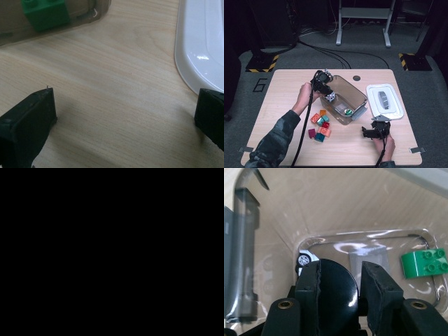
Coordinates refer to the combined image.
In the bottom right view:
Q1. From where this photo was taken, how far away is the green brick at pixel (426, 263) (mm)? No need to be exact. Number only.
A1. 221

Q2. Width across the green brick at pixel (426, 263), please. In mm, please. No need to be exact. Number only.
A2. 31

